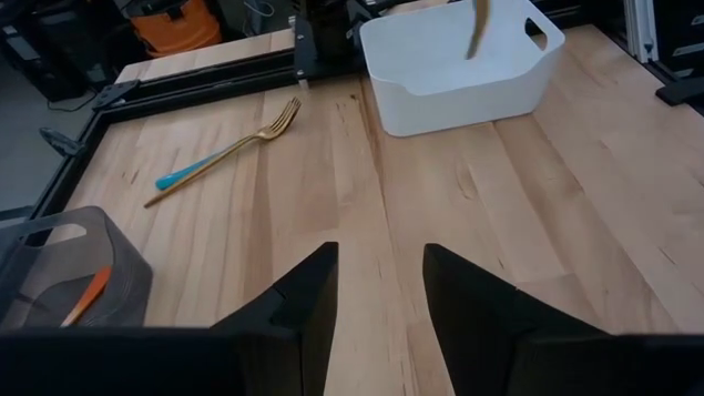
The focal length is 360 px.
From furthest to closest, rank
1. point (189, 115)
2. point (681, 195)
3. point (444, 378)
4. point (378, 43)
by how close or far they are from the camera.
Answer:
1. point (189, 115)
2. point (378, 43)
3. point (681, 195)
4. point (444, 378)

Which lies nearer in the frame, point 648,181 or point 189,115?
point 648,181

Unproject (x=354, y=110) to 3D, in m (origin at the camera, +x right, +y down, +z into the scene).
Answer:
(0.003, -0.113, 0.465)

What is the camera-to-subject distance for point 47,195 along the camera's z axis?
17.31 inches

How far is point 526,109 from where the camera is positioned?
1.303 ft

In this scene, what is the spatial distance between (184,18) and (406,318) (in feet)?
8.054

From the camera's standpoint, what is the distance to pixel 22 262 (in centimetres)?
35.8

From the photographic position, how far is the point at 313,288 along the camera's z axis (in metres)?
0.074

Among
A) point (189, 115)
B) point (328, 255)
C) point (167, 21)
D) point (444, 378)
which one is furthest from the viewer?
point (167, 21)

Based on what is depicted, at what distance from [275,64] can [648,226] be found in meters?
0.503

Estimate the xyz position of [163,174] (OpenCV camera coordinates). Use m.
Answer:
(-0.237, -0.029, 0.450)

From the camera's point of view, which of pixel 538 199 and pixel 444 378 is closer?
pixel 444 378

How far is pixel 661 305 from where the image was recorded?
0.256 meters

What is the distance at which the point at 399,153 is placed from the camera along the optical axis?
0.401 meters

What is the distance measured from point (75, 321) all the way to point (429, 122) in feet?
1.307

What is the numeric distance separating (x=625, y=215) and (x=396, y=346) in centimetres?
22.9

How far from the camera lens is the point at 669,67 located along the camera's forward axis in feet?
1.359

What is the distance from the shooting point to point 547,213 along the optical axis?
0.321 metres

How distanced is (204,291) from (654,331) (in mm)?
359

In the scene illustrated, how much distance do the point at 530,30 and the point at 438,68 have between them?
13.3 centimetres

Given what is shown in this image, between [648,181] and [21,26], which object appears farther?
[21,26]

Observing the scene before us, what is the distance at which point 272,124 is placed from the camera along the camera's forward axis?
0.464m

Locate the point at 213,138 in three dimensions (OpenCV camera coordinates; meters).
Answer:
(-0.185, -0.080, 0.480)
